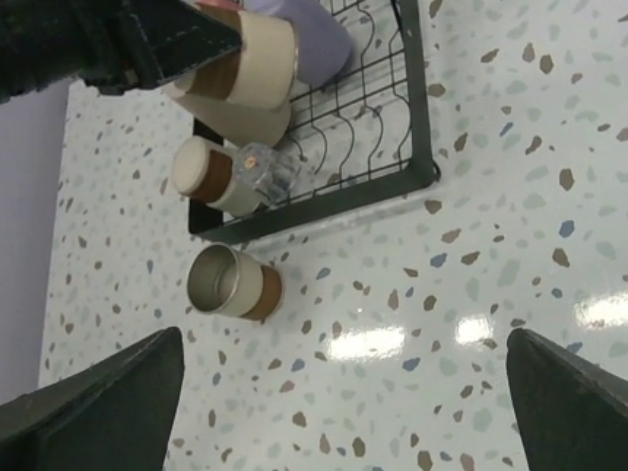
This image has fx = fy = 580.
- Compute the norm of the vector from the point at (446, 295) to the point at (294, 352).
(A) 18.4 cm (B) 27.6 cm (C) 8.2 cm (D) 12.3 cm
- (A)
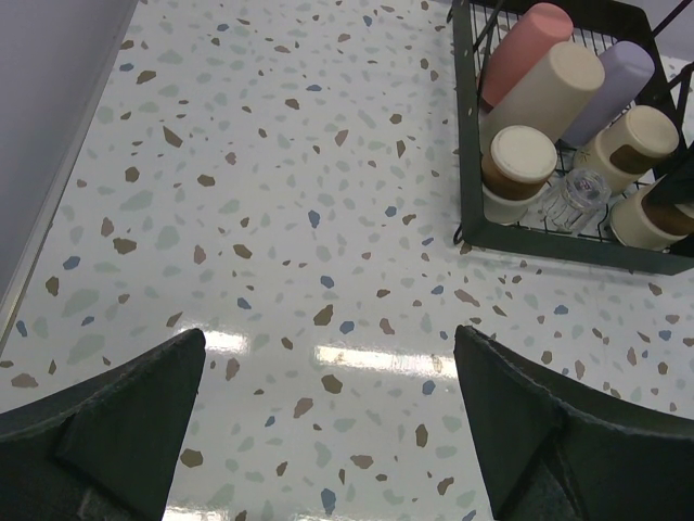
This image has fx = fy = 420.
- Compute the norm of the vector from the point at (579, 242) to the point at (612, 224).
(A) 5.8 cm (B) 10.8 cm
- (B)
